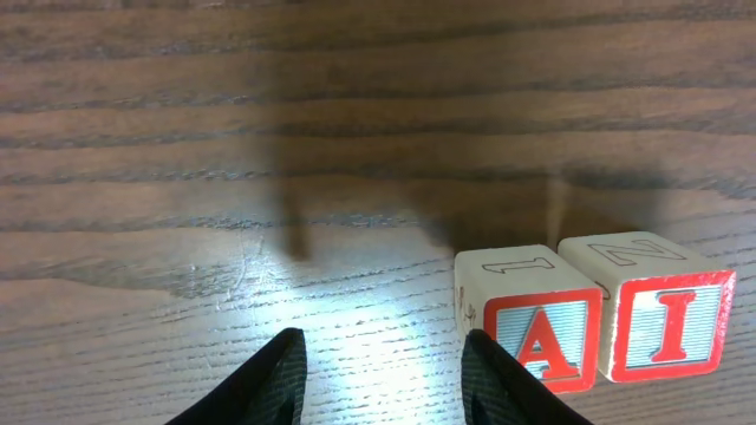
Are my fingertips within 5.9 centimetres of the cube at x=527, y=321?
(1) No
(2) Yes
2
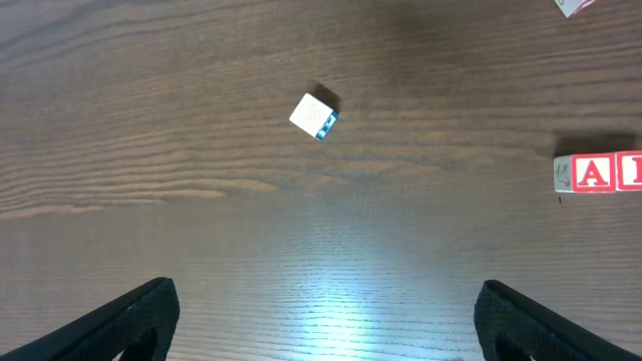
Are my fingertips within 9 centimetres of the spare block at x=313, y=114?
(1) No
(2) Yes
1
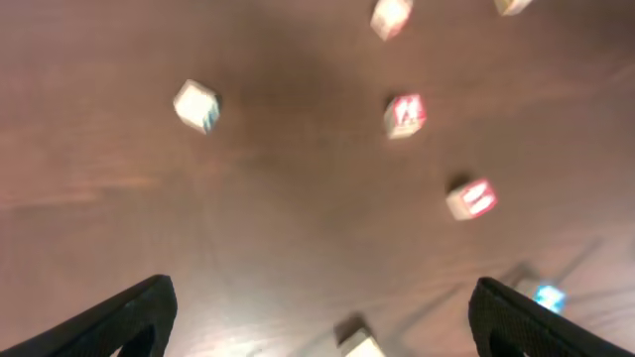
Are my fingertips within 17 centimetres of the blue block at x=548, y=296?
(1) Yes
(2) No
2
